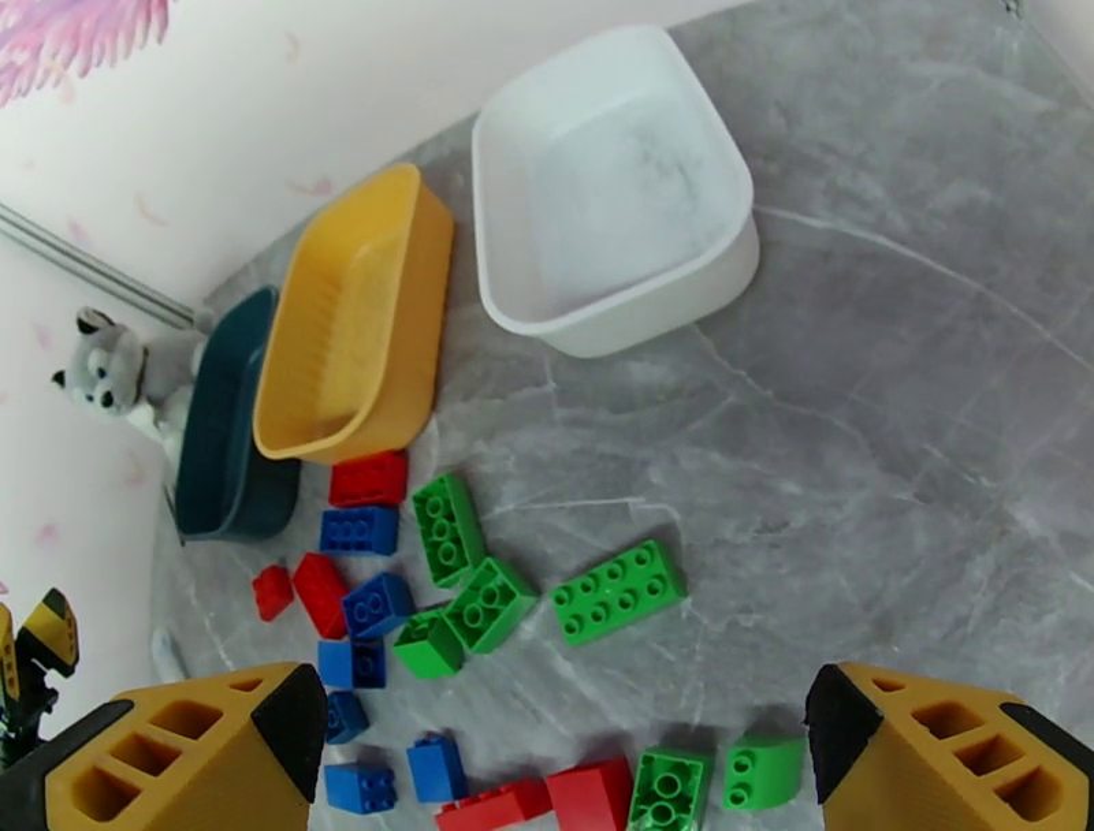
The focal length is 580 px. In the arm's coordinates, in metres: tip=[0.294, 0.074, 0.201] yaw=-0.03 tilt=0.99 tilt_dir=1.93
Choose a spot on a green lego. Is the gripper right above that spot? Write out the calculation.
Green lego: at (636, 584)
Spot straight below the gripper: (769, 660)
Offset right in the image ≈ -0.059 m
Offset up in the image ≈ 0.042 m
Image right, in the arm's axes = (cos(yaw), sin(yaw)) = (cos(-0.03), sin(-0.03)) = (1.000, -0.030)
Image up, in the arm's axes = (-sin(yaw), cos(yaw)) = (0.030, 1.000)
Move = offset right × image right + offset up × image up = -0.059 × (1.000, -0.030) + 0.042 × (0.030, 1.000) = (-0.058, 0.044) m
Target = tip + move = (0.294, 0.074) + (-0.058, 0.044) = (0.236, 0.118) m
Length of the move = √((-0.058)² + 0.044²) = 0.073 m
Lined up (within 0.02 m)? 0.073 ≥ 0.02, so no
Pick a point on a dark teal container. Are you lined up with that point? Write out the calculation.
Dark teal container: at (245, 506)
Spot straight below the gripper: (769, 660)
Offset right in the image ≈ -0.371 m
Offset up in the image ≈ 0.106 m
Image right, in the arm's axes = (cos(yaw), sin(yaw)) = (cos(-0.03), sin(-0.03)) = (1.000, -0.030)
Image up, in the arm's axes = (-sin(yaw), cos(yaw)) = (0.030, 1.000)
Move = offset right × image right + offset up × image up = -0.371 × (1.000, -0.030) + 0.106 × (0.030, 1.000) = (-0.368, 0.117) m
Target = tip + move = (0.294, 0.074) + (-0.368, 0.117) = (-0.074, 0.191) m
Length of the move = √((-0.368)² + 0.117²) = 0.386 m
Lined up (within 0.02 m)? 0.386 ≥ 0.02, so no
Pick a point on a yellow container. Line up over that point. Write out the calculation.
Yellow container: at (348, 382)
Spot straight below the gripper: (769, 660)
Offset right in the image ≈ -0.316 m
Offset up in the image ≈ 0.223 m
Image right, in the arm's axes = (cos(yaw), sin(yaw)) = (cos(-0.03), sin(-0.03)) = (1.000, -0.030)
Image up, in the arm's axes = (-sin(yaw), cos(yaw)) = (0.030, 1.000)
Move = offset right × image right + offset up × image up = -0.316 × (1.000, -0.030) + 0.223 × (0.030, 1.000) = (-0.309, 0.232) m
Target = tip + move = (0.294, 0.074) + (-0.309, 0.232) = (-0.015, 0.306) m
Length of the move = √((-0.309)² + 0.232²) = 0.386 m
Lined up already (within 0.02 m)? 0.386 ≥ 0.02, so no
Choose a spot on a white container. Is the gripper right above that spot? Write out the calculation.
White container: at (617, 228)
Spot straight below the gripper: (769, 660)
Offset right in the image ≈ -0.063 m
Offset up in the image ≈ 0.270 m
Image right, in the arm's axes = (cos(yaw), sin(yaw)) = (cos(-0.03), sin(-0.03)) = (1.000, -0.030)
Image up, in the arm's axes = (-sin(yaw), cos(yaw)) = (0.030, 1.000)
Move = offset right × image right + offset up × image up = -0.063 × (1.000, -0.030) + 0.270 × (0.030, 1.000) = (-0.055, 0.272) m
Target = tip + move = (0.294, 0.074) + (-0.055, 0.272) = (0.239, 0.346) m
Length of the move = √((-0.055)² + 0.272²) = 0.278 m
Lined up (within 0.02 m)? 0.278 ≥ 0.02, so no
